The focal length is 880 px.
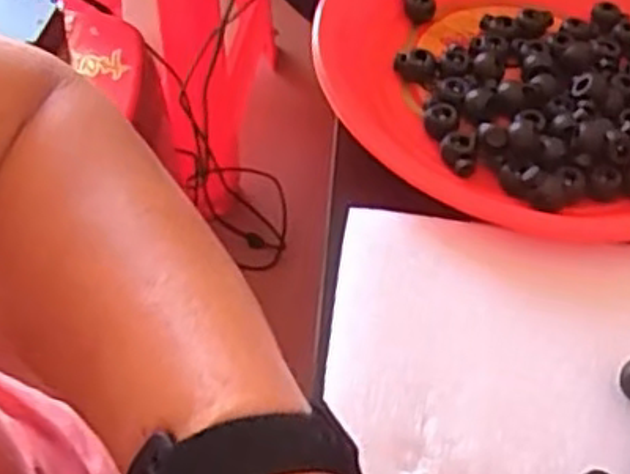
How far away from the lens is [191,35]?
3.674 feet

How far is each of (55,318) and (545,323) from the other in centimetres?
18.6

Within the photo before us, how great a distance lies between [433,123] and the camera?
0.423 metres

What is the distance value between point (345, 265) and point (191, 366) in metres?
0.104

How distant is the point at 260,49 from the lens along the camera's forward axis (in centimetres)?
151.4

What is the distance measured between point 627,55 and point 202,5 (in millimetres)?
712

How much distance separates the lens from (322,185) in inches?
58.87

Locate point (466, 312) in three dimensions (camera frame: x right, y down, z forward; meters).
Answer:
(0.063, 0.030, 0.361)

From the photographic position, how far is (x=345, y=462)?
277 millimetres

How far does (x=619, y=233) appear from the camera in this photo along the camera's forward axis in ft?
1.230

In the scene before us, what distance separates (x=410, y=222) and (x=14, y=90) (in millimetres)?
168

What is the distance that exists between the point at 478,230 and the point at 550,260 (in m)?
0.033

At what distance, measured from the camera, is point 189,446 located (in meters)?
0.273

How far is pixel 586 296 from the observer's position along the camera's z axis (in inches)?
14.40

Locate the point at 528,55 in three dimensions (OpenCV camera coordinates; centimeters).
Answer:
(11.4, -9.6, 45.2)

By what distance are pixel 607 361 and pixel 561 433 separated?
1.44 inches

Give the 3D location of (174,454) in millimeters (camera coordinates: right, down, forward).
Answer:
(-40, 62, 274)

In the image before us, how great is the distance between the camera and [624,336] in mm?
356
